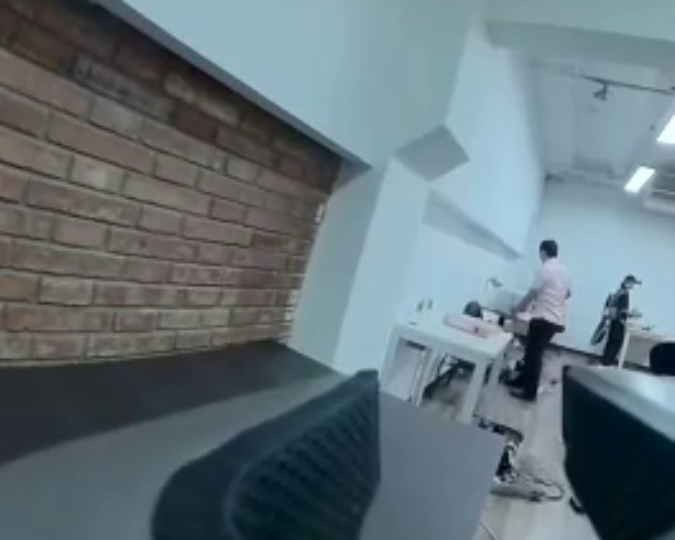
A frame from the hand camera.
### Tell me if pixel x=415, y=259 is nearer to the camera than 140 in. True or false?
true

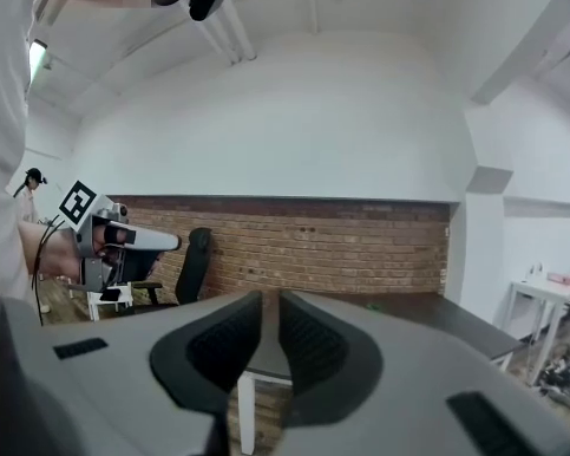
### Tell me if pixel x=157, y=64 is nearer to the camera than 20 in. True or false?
false

